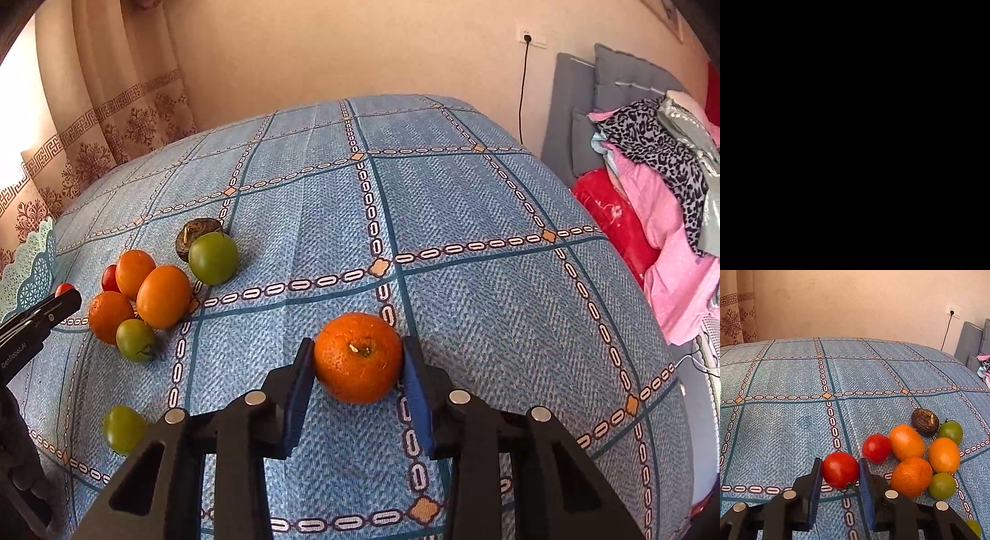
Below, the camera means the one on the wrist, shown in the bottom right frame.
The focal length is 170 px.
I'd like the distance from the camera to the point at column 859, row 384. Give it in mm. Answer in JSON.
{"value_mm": 261}

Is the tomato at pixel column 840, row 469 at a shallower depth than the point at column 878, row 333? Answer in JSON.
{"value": true}

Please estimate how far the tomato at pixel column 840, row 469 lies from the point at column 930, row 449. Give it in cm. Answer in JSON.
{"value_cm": 11.2}

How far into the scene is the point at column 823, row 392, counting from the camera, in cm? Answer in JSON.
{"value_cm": 23.7}

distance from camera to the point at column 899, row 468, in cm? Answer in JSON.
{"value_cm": 13.1}

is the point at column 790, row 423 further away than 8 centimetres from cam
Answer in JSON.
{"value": true}

